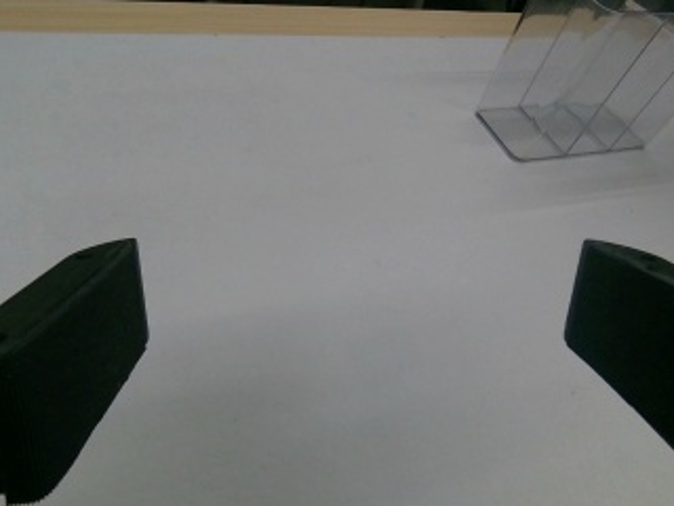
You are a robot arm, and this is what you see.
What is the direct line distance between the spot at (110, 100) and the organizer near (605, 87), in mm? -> ~307mm
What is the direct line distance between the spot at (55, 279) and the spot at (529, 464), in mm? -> ~186mm
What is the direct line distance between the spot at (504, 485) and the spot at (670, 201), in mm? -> ~254mm
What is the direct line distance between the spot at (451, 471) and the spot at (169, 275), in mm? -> ~147mm
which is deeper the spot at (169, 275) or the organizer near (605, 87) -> The organizer near (605, 87), by depth.
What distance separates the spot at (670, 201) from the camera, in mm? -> About 321mm.
